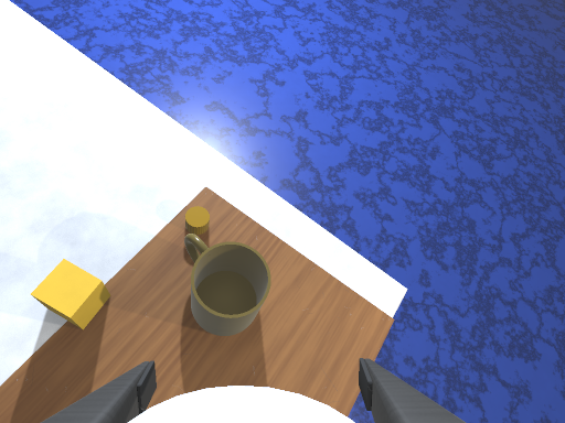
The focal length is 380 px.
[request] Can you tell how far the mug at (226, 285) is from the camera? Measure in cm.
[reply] The mug at (226, 285) sits about 44.2 cm away.
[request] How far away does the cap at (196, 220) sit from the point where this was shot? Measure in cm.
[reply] Close to 45.7 cm.
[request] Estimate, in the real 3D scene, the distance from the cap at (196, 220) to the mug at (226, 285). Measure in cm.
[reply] Close to 8.6 cm.
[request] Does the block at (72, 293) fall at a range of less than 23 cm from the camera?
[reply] no
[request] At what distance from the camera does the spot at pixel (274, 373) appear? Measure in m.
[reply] 0.409 m, roughly.
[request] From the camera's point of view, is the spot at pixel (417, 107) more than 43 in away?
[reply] yes
